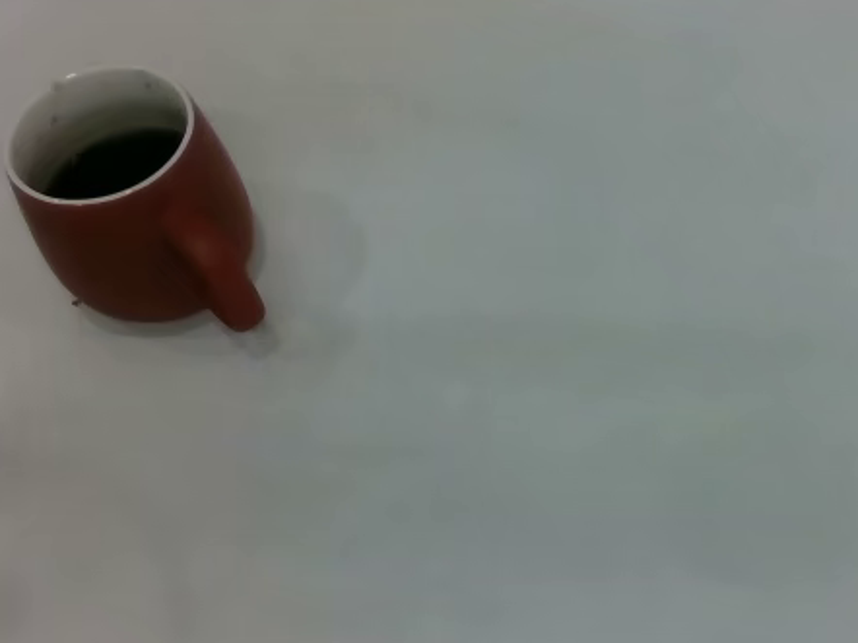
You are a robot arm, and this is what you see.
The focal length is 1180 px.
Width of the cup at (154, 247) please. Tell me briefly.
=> Looks like 8.5 cm.
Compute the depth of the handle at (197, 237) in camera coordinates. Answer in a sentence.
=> I'd say 48.3 cm.
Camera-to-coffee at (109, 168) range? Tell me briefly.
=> Maybe 49.0 cm.
